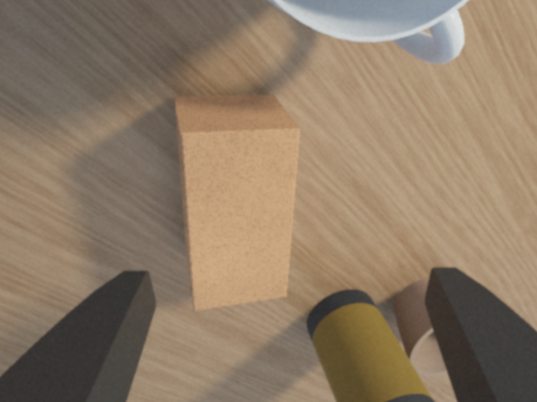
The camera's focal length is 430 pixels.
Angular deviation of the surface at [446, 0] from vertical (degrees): 0 deg
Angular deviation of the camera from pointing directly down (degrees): 34 deg
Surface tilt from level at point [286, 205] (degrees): 1 deg
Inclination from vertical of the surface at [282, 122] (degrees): 0 deg
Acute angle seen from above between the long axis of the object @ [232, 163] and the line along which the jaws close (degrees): 86 deg
